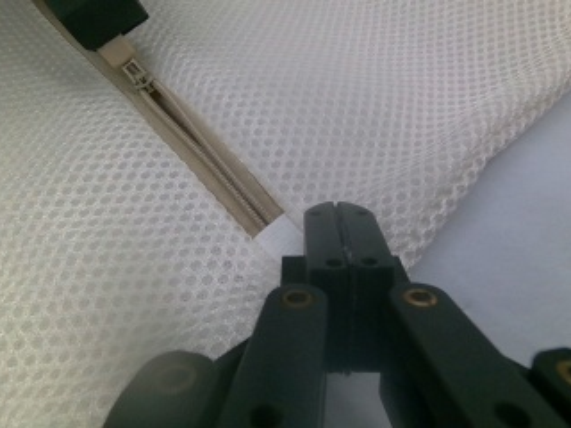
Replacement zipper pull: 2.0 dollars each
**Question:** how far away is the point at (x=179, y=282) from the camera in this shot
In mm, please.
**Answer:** The depth is 89 millimeters.

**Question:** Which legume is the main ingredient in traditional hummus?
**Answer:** Chickpeas

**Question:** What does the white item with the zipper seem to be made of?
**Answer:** Mesh fabric

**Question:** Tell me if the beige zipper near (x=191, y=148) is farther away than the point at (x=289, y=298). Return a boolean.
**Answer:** True

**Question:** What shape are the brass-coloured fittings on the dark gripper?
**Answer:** Round, like rings

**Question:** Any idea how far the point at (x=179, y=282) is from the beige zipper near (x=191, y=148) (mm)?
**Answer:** The distance is about 40 millimeters.

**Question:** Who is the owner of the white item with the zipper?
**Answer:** The photo doesn't show who owns it, so I can't tell.

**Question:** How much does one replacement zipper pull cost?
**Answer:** One replacement zipper pull costs 2.0 dollars.

